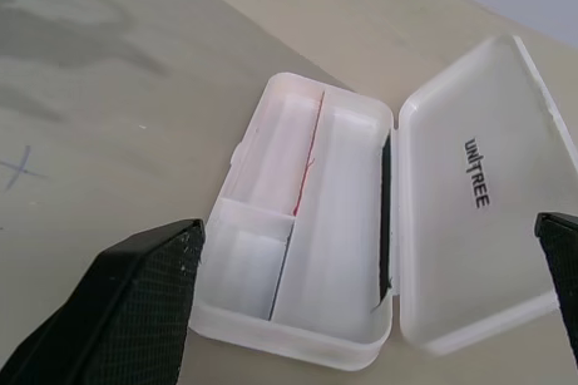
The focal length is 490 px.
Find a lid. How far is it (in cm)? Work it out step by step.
Pixel: (488, 158)
Edge pixels: (399, 233), (575, 148)
Apparent size = √((575 - 399)² + (233 - 148)²) = 195 px
Actual size ≈ 9.5 cm
Depth = focal length × actual size / apparent size = 490 × 9.5 / 195 = 23.9 cm
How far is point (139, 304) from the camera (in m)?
0.070
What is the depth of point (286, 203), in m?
0.264
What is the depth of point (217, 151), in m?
0.275
